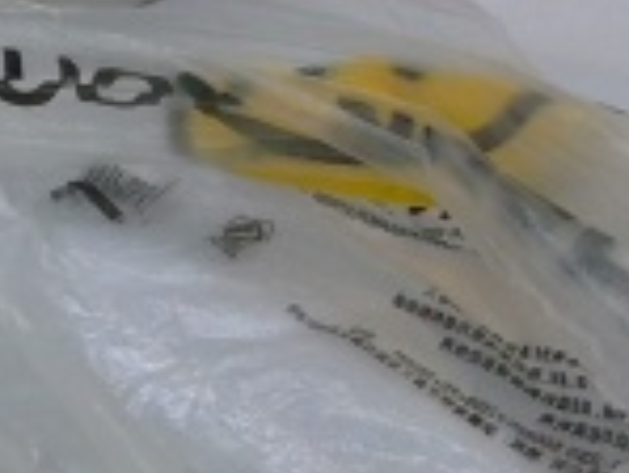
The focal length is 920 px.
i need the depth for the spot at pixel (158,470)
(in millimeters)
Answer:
around 189 mm
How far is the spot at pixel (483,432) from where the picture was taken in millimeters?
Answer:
around 201 mm
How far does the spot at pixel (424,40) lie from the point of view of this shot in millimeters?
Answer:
around 362 mm
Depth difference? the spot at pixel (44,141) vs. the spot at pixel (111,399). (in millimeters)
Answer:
around 68 mm
